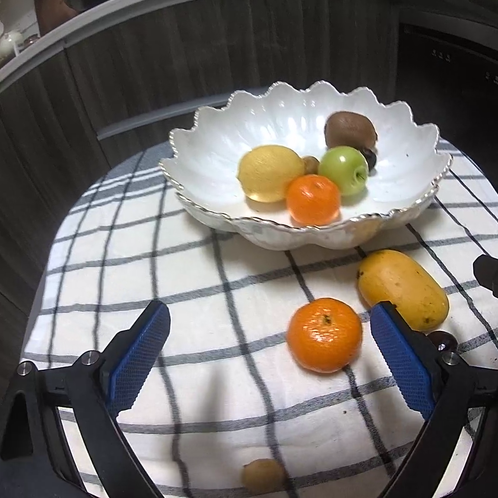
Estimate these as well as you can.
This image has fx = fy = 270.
Q1. Versus the kiwi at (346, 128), is the lemon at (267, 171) further right or further left in the image? Return JSON.
A1. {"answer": "left"}

Q2. i need to know: does the checked cloth at (223, 399) go farther from the camera or closer to the camera when it's moved to the kiwi? Return JSON.
A2. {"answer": "farther"}

Q3. In the photo, does the kiwi lie right or left of the checked cloth at (223, 399)? Return JSON.
A3. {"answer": "right"}

Q4. Does the lemon measure over 30 mm across? Return JSON.
A4. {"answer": true}

Q5. To get to the checked cloth at (223, 399), what vertical direction in the photo does the lemon need to move in? Return JSON.
A5. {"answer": "down"}

Q6. Would carrying the white scalloped bowl at (288, 116) to the lemon move it farther from the camera or closer to the camera? Return JSON.
A6. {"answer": "closer"}

Q7. When the checked cloth at (223, 399) is moved to the kiwi, is the motion up or down in the image? Return JSON.
A7. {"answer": "up"}

